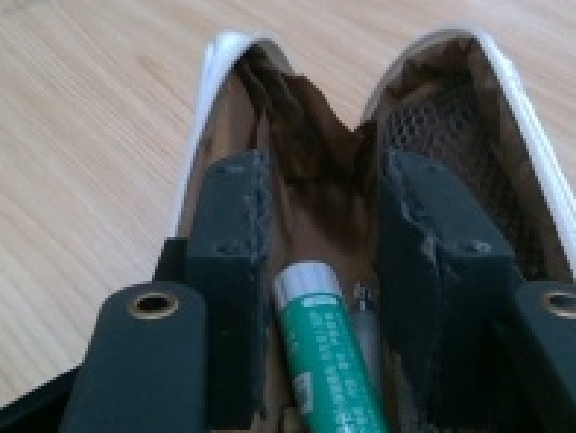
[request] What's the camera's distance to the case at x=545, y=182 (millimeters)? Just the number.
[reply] 144
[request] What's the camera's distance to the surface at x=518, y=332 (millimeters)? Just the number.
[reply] 70
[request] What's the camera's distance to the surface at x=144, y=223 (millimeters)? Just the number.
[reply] 275
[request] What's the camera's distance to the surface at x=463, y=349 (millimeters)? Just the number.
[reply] 79
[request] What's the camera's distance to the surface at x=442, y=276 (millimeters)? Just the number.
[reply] 76
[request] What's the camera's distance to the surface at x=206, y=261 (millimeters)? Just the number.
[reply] 76
